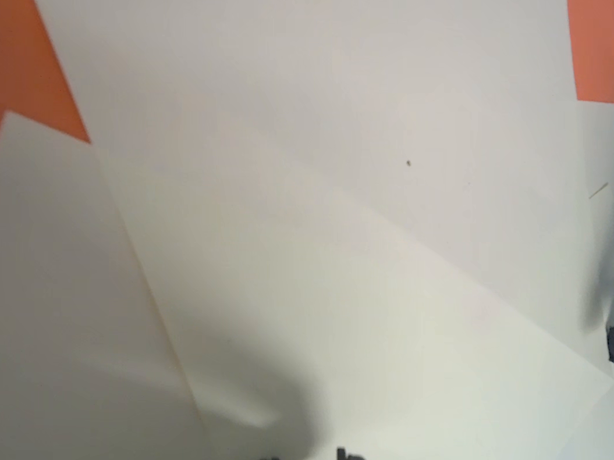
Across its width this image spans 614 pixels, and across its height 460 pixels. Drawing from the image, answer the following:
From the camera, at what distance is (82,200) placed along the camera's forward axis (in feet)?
0.239

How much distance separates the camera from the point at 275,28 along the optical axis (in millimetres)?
93

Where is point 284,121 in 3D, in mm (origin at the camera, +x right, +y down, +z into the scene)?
(-5, -23, 94)

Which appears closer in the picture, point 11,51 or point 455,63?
point 11,51

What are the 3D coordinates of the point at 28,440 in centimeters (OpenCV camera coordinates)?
(-5.0, 3.6, 6.7)

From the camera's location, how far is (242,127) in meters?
0.089

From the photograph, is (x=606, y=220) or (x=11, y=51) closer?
(x=11, y=51)

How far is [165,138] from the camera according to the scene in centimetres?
8.0

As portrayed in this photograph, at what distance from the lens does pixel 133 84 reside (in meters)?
0.078

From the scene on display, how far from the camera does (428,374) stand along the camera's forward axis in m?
0.120

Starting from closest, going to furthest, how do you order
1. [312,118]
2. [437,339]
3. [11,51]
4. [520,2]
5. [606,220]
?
[11,51], [312,118], [437,339], [520,2], [606,220]

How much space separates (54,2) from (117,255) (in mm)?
43

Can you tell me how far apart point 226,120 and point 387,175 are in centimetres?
4.7

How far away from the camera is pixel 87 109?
0.074 meters

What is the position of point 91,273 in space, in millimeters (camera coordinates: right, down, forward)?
(-41, 8, 73)

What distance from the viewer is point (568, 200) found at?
0.167 metres

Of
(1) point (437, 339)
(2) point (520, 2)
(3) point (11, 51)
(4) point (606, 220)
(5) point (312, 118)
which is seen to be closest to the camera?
(3) point (11, 51)

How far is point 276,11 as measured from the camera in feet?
0.308

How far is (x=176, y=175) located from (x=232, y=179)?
0.040 feet

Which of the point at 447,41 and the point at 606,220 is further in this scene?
the point at 606,220

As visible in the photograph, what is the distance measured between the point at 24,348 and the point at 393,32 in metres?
0.112
